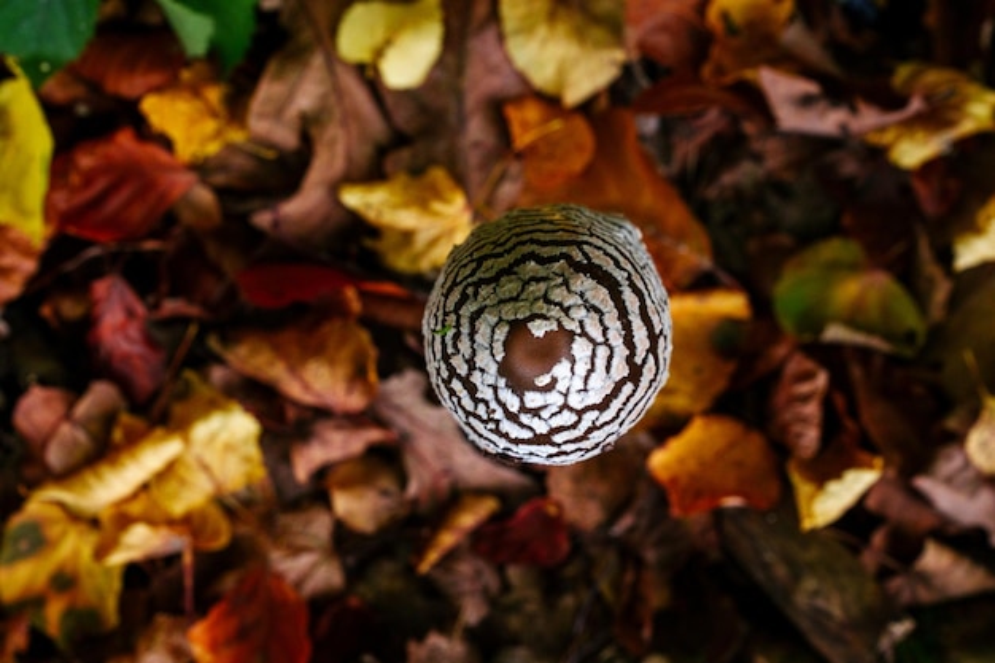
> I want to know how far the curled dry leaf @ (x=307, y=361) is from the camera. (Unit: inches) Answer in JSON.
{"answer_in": 17.8}
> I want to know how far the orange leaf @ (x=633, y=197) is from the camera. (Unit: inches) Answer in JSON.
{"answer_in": 18.3}
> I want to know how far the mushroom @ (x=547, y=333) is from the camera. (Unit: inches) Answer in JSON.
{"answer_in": 12.9}
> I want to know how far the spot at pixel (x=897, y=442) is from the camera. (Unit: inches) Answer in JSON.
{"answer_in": 18.7}
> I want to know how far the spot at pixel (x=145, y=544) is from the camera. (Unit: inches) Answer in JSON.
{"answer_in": 17.7}
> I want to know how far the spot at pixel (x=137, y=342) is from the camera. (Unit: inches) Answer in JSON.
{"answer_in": 18.1}
